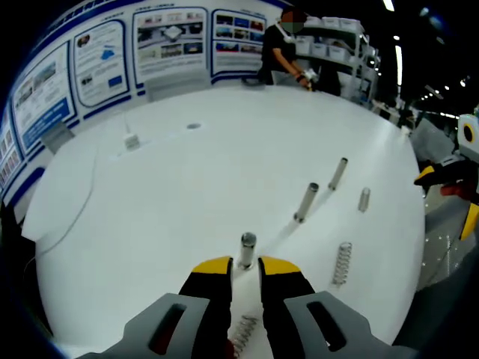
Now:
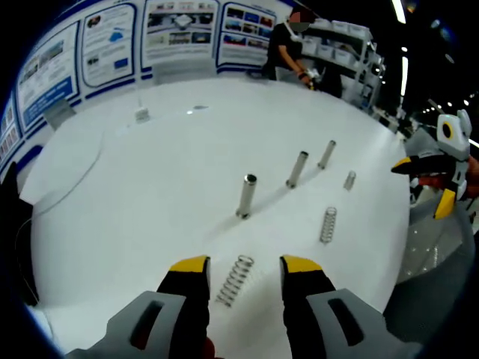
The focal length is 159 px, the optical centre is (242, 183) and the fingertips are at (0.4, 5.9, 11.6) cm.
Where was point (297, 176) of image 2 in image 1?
[306, 210]
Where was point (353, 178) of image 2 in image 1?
[368, 196]
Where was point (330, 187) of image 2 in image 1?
[343, 211]
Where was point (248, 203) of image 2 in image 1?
[249, 258]
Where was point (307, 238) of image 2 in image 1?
[320, 281]
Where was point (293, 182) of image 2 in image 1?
[302, 216]
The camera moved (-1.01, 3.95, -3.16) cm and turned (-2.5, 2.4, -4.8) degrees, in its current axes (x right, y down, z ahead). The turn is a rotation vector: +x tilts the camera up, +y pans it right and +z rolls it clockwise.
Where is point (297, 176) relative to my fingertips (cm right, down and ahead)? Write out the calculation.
Match in image 1: (306, 210)
Lens distortion: too large to triangulate
Estimated depth ≈ 20.9 cm
Right of the camera ≈ 7.6 cm
Down from the camera ≈ -1.0 cm
From the fingertips = (right, down, depth) - fingertips = (7.6, -1.0, 20.9) - (0.4, 5.9, 11.6) = (7.2, -6.9, 9.3) cm
Would the fingertips close on that exact spot? no
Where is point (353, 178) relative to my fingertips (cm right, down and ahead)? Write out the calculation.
Match in image 1: (368, 196)
Lens distortion: too large to triangulate
Estimated depth ≈ 24.8 cm
Right of the camera ≈ 21.1 cm
Down from the camera ≈ -0.9 cm
From the fingertips = (right, down, depth) - fingertips = (21.1, -0.9, 24.8) - (0.4, 5.9, 11.6) = (20.7, -6.8, 13.2) cm
Would the fingertips close on that exact spot? no
